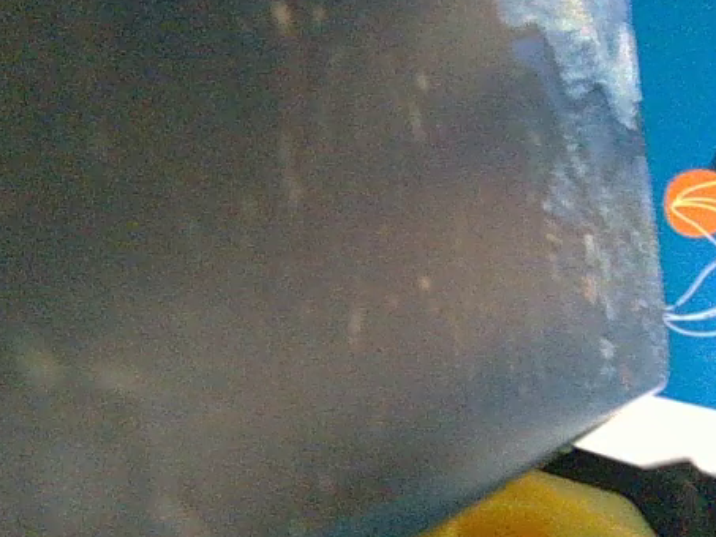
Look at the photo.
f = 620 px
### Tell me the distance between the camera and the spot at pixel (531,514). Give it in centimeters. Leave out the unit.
7.2

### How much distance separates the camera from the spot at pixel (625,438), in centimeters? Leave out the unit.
61.8

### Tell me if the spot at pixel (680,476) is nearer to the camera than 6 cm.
no

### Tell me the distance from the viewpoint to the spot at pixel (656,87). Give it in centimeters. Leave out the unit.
54.5

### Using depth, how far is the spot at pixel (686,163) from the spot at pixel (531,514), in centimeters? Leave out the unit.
56.6

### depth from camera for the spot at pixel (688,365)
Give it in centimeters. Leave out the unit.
58.5

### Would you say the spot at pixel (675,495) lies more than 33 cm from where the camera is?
no

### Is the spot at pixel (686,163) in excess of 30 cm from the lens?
yes

